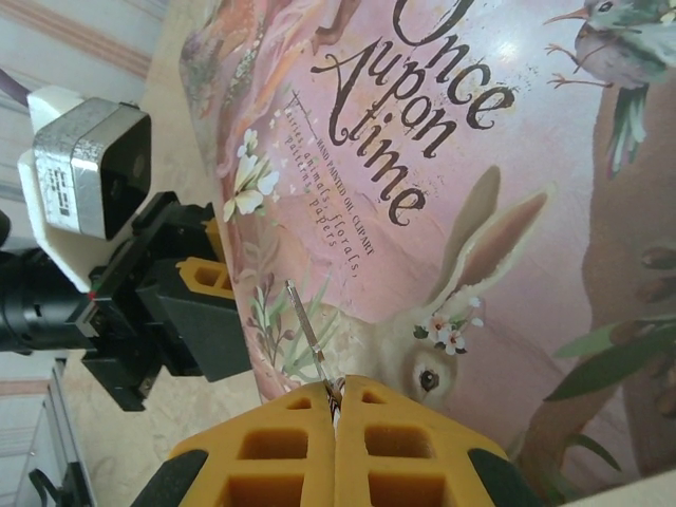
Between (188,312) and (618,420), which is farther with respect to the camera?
(188,312)

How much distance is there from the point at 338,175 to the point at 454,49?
0.150ft

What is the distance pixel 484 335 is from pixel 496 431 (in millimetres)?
18

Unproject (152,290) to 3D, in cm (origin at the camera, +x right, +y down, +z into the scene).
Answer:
(-7.6, 1.7, 17.2)

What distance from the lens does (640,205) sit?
7.4cm

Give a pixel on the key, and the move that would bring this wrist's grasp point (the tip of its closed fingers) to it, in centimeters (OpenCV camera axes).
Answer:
(310, 331), offset (-0.8, -1.1, 2.4)

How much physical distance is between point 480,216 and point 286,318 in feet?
0.21

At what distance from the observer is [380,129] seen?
11.7cm

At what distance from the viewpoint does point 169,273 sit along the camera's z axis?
17.5 centimetres

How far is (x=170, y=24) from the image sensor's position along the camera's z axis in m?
0.53

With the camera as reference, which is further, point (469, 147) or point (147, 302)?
point (147, 302)

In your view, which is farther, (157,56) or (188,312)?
(157,56)

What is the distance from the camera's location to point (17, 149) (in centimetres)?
54.9

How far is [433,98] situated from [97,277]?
0.16 meters

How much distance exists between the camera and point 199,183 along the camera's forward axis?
0.39 meters

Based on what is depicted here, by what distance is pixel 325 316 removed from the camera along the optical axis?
116 mm

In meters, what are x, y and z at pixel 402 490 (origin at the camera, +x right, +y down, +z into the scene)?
(0.010, 0.035, 0.061)

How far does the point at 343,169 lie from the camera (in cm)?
12.4
